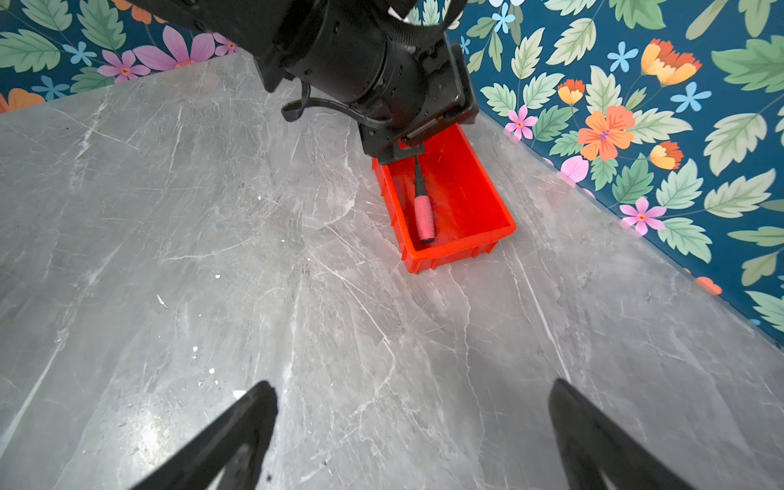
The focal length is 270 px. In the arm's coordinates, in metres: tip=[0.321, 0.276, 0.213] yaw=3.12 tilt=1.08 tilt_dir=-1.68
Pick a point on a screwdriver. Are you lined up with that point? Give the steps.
Screwdriver: pixel (423, 210)
Spot straight below the gripper: (367, 426)
Offset right in the picture: about 0.050 m
Offset up in the picture: about 0.210 m
Picture right, in the arm's axes = (cos(yaw), sin(yaw)) = (cos(3.12), sin(3.12)) = (-1.000, 0.022)
Picture up, in the arm's axes = (-sin(yaw), cos(yaw)) = (-0.022, -1.000)
Move = offset right * picture right + offset up * picture up = 0.050 * (-1.000, 0.022) + 0.210 * (-0.022, -1.000) = (-0.055, -0.209) m
New position = tip + move = (0.321, 0.276) + (-0.055, -0.209) = (0.266, 0.067) m
Length of the move = sqrt((-0.055)^2 + (-0.209)^2) = 0.216 m
Lined up (within 0.02 m)? 0.216 >= 0.02, so no
